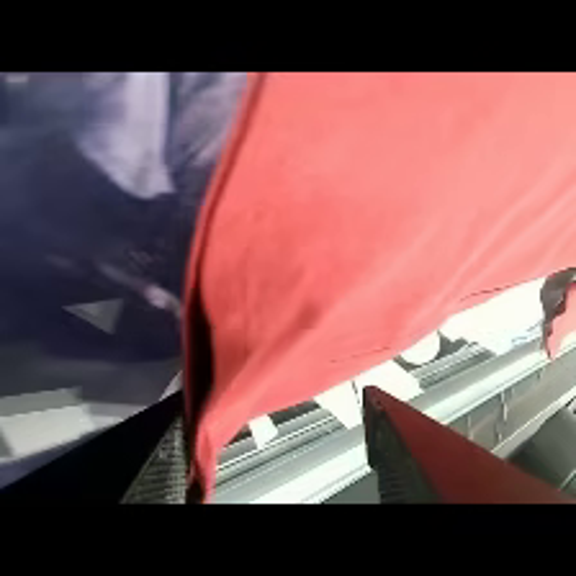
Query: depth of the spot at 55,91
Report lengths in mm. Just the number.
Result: 101
